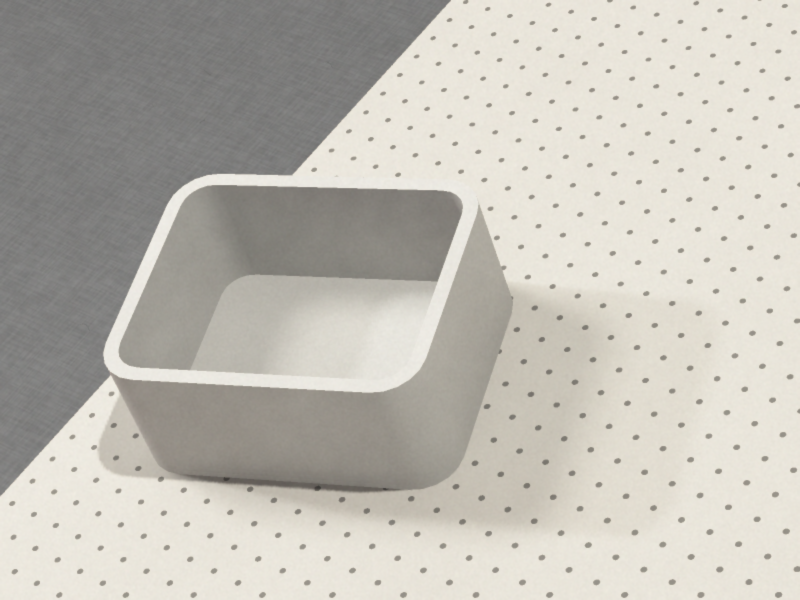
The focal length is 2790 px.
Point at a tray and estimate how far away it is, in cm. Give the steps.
Pixel: (313, 315)
Opposite edges: (119, 313), (502, 339)
Span in pixels = √((502 − 119)² + (339 − 313)²) = 384 px
Real span ≈ 11.1 cm
Depth = focal length × real span / span in pixels = 2790 × 11.1 / 384 = 80.6 cm
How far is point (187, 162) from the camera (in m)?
2.02
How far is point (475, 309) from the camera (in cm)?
79.5
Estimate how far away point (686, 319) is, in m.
0.80
